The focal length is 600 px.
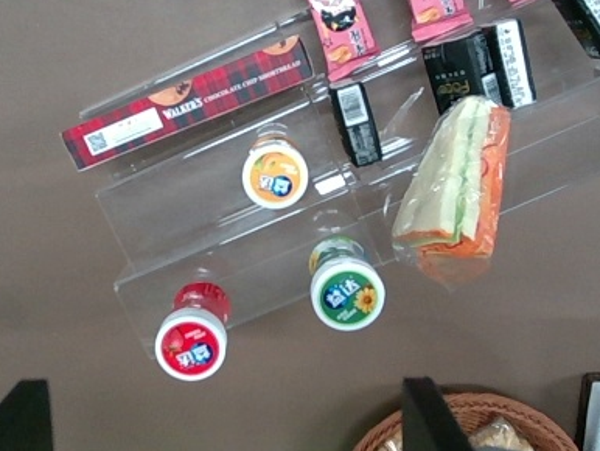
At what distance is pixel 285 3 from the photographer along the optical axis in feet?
2.042

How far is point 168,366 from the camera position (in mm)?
469

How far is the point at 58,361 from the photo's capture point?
71.7 cm

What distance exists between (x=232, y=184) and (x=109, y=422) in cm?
33.7

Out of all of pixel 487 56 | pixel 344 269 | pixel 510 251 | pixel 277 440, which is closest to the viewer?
pixel 344 269

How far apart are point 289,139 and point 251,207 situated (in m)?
0.109

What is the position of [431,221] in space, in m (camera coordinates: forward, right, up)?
(0.434, 0.093, 0.003)

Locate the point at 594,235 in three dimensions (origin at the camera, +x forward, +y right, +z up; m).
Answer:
(0.700, 0.335, -0.010)

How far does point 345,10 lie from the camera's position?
56.4 cm

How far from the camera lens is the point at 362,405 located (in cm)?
74.4

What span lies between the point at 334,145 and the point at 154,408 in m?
0.391

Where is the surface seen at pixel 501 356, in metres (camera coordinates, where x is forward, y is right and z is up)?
(0.734, 0.237, -0.154)

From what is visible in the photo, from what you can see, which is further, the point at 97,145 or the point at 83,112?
the point at 83,112

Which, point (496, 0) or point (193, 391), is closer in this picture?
point (496, 0)

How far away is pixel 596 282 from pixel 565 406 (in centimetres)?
15.9

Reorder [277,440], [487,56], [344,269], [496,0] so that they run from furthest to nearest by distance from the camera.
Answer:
1. [277,440]
2. [496,0]
3. [487,56]
4. [344,269]

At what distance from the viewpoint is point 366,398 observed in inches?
29.20

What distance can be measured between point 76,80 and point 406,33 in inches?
14.22

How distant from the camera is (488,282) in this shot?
71.0 centimetres

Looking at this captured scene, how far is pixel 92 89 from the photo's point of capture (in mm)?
638

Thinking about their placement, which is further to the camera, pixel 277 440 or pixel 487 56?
pixel 277 440

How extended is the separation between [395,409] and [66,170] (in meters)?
0.480

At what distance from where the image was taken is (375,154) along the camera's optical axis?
526mm
